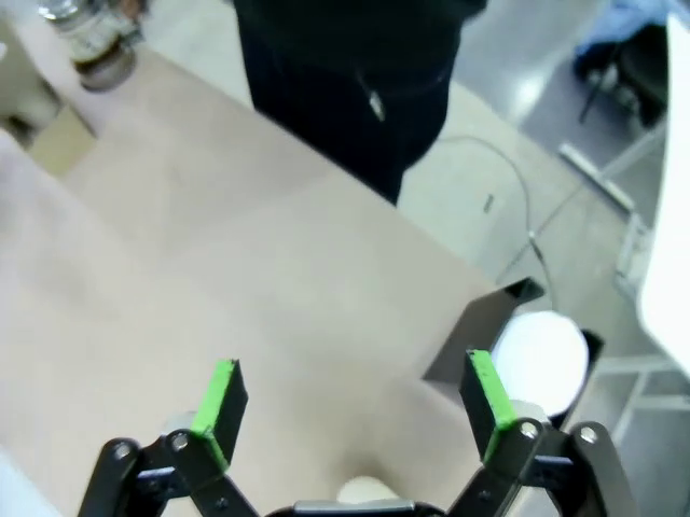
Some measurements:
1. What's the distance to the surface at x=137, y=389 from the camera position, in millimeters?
397 mm
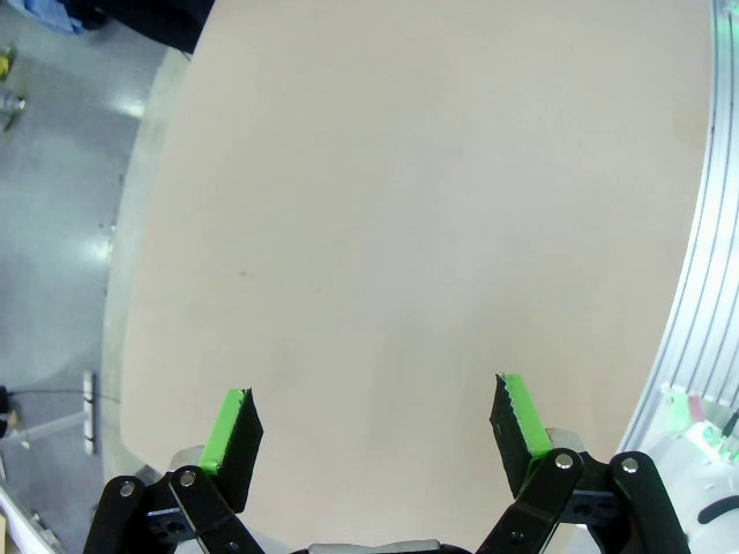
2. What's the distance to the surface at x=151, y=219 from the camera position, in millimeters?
483 mm
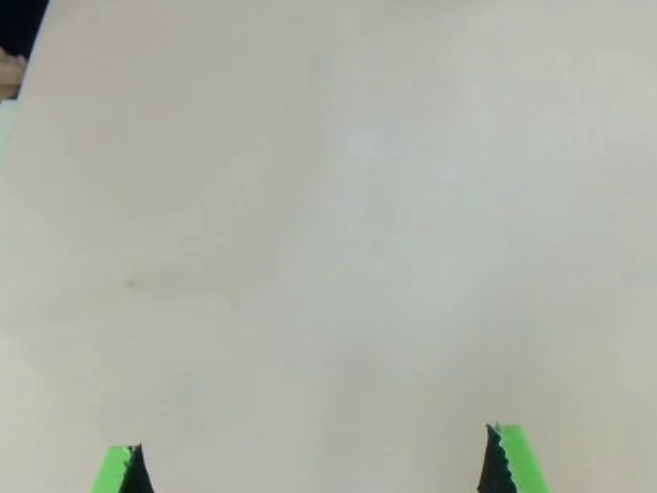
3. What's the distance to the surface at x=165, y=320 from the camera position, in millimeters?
432 mm
